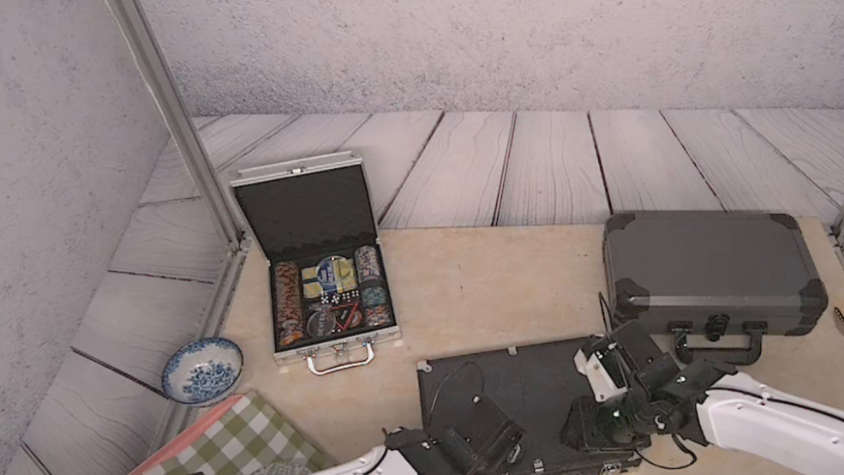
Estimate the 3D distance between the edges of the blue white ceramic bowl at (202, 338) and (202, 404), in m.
0.10
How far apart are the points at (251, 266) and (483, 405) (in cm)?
69.2
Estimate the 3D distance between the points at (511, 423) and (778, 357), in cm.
56.6
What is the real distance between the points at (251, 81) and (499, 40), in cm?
40.2
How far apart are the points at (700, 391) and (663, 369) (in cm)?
8.0
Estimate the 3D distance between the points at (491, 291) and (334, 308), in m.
0.27
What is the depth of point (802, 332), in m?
1.05
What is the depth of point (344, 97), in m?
1.06
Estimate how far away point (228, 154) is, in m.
1.14
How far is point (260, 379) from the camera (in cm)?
103.3
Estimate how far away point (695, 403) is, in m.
0.62
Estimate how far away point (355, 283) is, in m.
1.12
